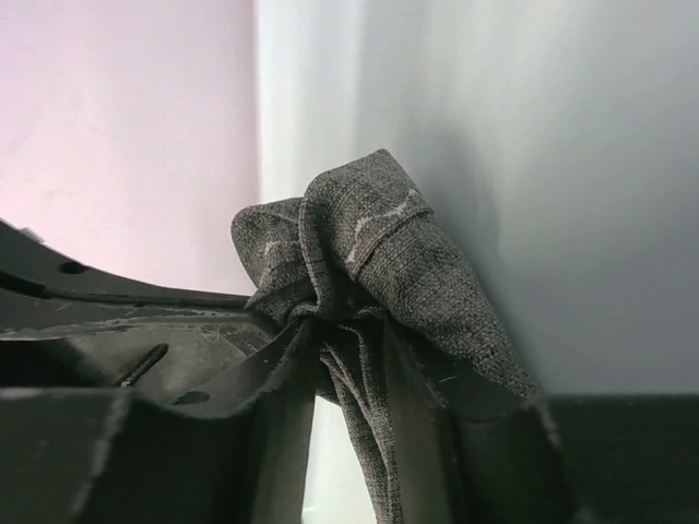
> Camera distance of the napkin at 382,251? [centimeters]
about 12.5 cm
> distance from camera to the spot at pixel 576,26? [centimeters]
about 9.3 cm
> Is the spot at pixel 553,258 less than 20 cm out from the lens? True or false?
true
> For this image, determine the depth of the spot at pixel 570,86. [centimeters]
about 9.6 cm
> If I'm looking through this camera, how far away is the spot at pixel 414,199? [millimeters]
about 132 mm
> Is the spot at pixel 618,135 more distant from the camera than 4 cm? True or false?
true
